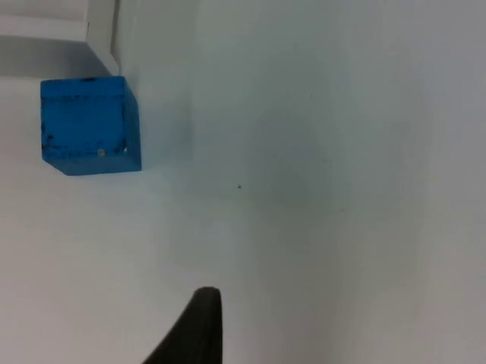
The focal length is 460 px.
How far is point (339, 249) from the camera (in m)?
0.322
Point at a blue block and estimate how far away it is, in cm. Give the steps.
Position in the image: (90, 125)
Edge pixels: (87, 78), (92, 174)
Apparent span = √((92 − 87)² + (174 − 78)²) = 96 px
Actual span ≈ 6.3 cm
Depth = focal length × actual span / apparent span = 460 × 6.3 / 96 = 30.2 cm
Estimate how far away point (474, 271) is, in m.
0.324
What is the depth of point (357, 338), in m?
0.313
